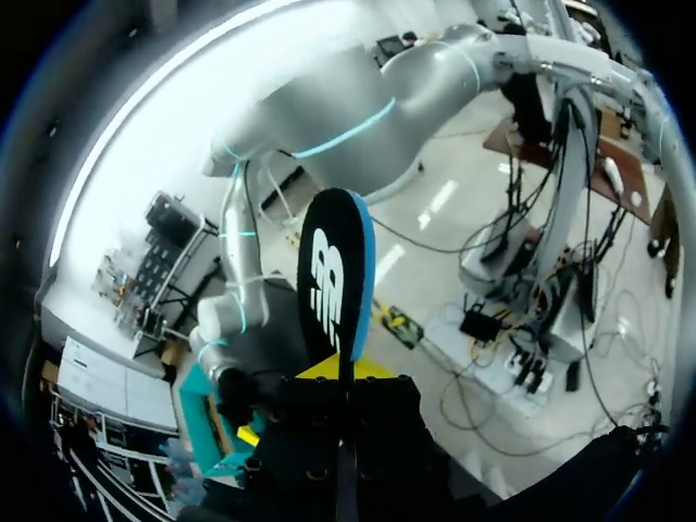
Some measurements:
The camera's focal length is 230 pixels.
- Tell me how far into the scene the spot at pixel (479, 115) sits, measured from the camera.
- 2004 millimetres or so.
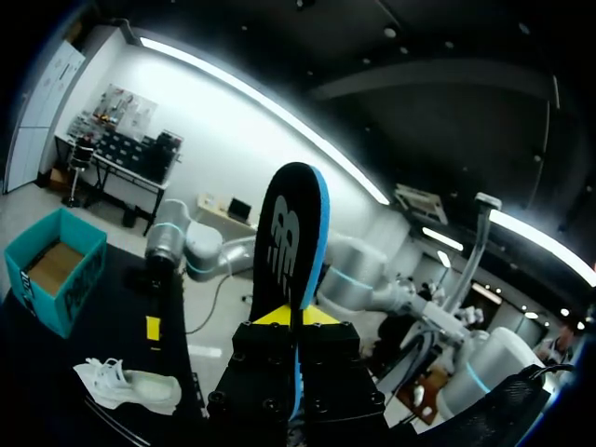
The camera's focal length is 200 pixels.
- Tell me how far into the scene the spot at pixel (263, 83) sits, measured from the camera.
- 2356 millimetres or so.
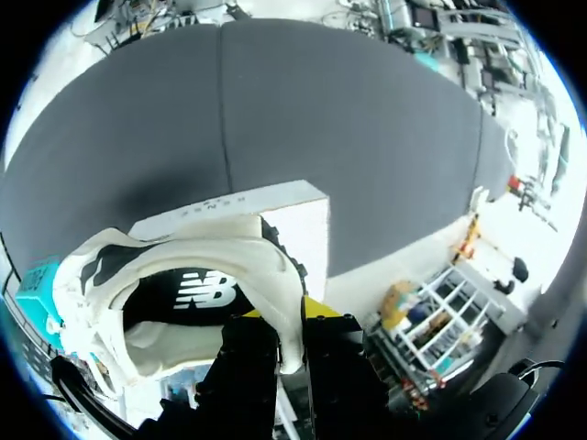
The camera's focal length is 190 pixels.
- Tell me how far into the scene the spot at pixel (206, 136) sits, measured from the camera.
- 290 millimetres or so.
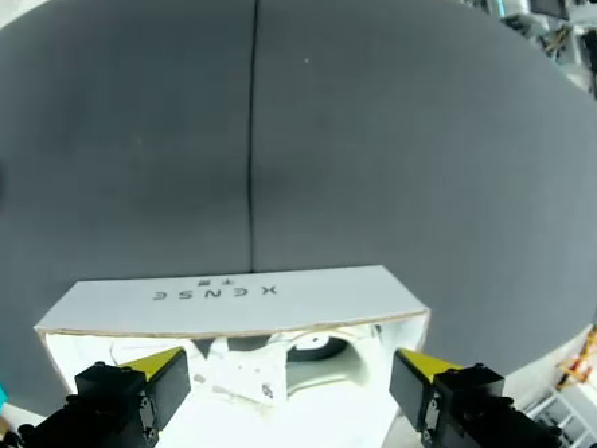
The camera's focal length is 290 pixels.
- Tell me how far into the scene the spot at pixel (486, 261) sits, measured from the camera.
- 354 millimetres or so.
